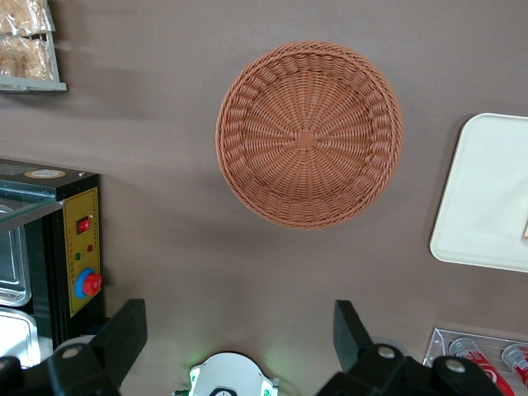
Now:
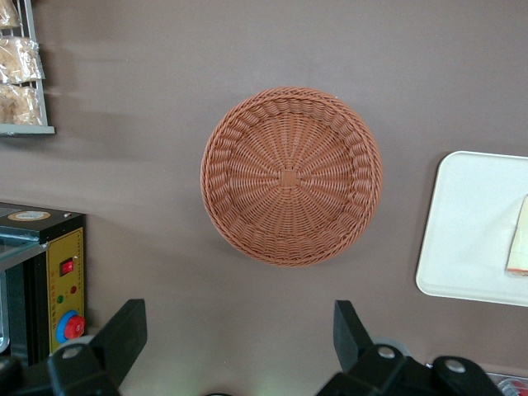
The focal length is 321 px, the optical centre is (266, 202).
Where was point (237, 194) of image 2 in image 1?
[252, 155]
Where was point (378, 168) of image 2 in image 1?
[398, 129]
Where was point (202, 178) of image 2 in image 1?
[217, 137]
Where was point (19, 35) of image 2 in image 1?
out of view
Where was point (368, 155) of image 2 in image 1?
[389, 116]
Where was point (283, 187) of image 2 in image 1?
[299, 149]
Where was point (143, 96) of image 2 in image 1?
[157, 51]
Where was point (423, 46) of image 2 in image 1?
out of view
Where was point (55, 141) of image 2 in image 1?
[67, 98]
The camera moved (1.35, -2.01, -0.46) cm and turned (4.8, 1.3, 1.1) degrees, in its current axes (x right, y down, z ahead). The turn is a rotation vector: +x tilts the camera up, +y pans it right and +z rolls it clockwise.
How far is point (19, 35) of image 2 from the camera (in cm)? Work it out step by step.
Same point in image 1: out of view, so can't triangulate
Estimated depth ≈ 54.2 cm
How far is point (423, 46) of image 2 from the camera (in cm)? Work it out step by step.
Same point in image 1: out of view, so can't triangulate
Estimated depth ≈ 51.4 cm
